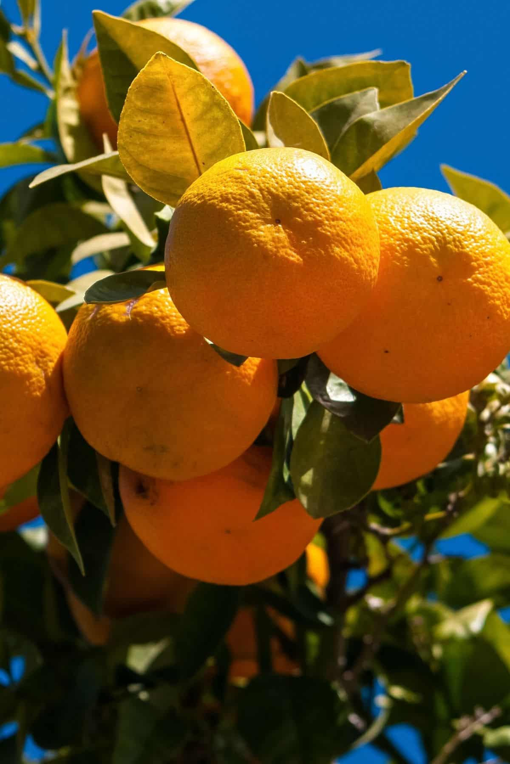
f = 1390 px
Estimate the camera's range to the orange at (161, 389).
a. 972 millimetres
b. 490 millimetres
b
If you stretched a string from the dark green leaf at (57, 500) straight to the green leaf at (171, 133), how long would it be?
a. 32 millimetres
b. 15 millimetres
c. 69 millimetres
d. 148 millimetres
d
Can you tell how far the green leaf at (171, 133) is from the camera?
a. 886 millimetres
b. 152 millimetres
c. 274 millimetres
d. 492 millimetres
d
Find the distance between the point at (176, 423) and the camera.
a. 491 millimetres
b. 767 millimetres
a
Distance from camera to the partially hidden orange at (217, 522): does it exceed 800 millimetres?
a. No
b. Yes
a
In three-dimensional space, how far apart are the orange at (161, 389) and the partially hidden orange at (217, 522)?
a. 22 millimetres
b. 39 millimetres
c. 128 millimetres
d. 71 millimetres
d
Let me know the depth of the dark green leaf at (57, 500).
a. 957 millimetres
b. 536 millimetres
b
